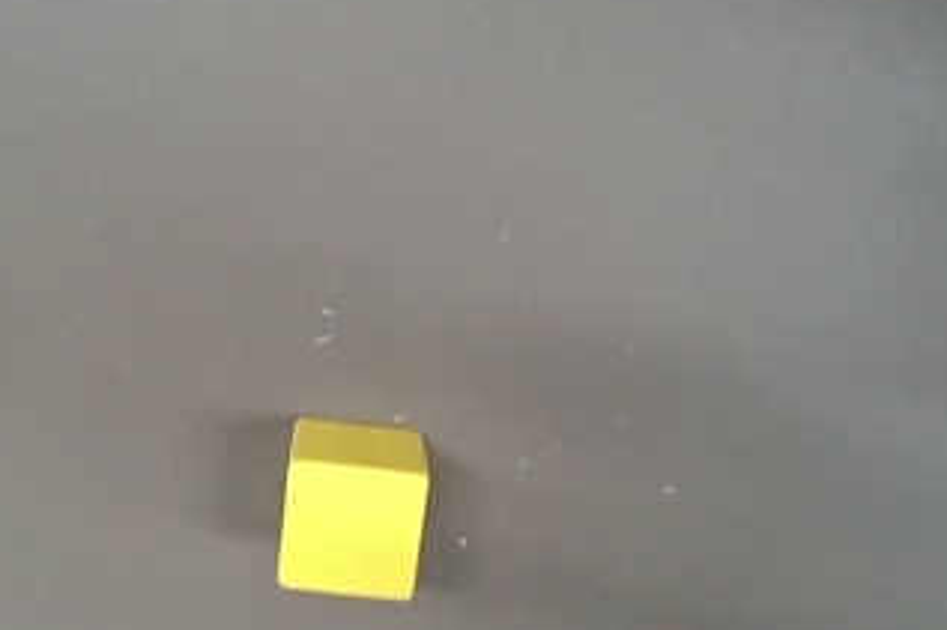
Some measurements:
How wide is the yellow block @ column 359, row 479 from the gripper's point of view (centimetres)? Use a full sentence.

For the yellow block @ column 359, row 479, the width is 4.8 cm.

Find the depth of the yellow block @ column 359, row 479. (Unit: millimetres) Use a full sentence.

The yellow block @ column 359, row 479 is at a depth of 403 mm.

